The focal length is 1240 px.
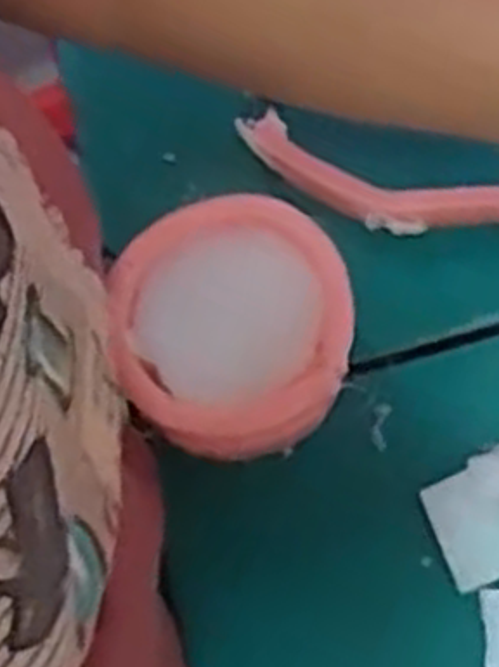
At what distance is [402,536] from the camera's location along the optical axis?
56.2 cm

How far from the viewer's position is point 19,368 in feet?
0.989

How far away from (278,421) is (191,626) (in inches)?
4.13

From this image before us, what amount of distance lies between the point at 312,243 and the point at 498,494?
133 millimetres

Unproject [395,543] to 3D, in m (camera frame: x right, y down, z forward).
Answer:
(0.065, 0.092, 0.563)

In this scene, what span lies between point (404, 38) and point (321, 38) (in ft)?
0.088

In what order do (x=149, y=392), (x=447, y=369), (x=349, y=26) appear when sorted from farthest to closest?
1. (x=447, y=369)
2. (x=149, y=392)
3. (x=349, y=26)

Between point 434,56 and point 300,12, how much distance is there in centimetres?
4.5

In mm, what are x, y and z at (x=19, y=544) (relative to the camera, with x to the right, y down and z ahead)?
(-55, 50, 314)

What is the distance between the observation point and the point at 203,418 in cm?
52.8

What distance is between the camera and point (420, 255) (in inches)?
23.61

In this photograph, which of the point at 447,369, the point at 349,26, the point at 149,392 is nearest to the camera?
the point at 349,26

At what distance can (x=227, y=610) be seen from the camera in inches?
22.40

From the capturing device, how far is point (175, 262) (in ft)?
1.758

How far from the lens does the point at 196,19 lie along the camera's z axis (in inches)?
15.37

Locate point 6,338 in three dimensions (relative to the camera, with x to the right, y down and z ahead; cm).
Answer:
(-5.6, 0.1, 29.4)

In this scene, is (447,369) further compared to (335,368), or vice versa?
(447,369)

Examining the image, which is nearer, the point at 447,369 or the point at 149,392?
the point at 149,392

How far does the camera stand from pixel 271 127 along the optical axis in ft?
1.959

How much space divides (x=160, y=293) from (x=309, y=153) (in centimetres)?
11.4

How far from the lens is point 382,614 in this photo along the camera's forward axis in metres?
0.558

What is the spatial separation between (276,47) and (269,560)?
261mm
